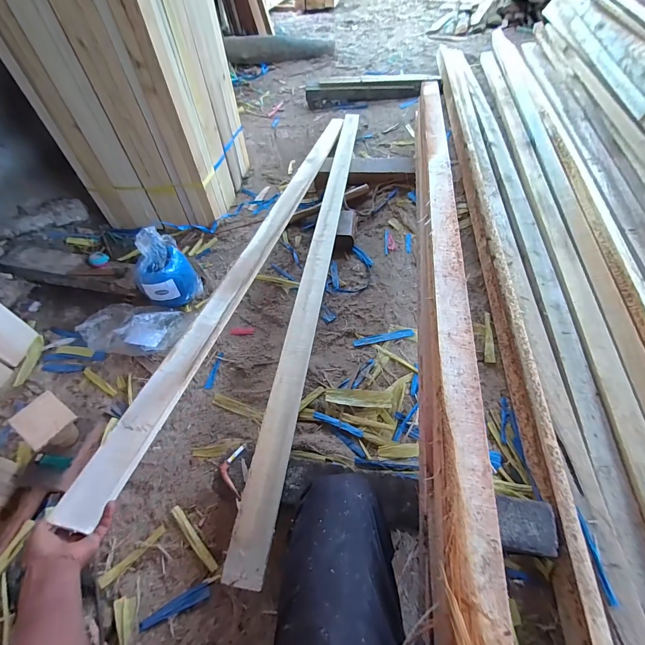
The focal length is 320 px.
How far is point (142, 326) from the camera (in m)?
1.002
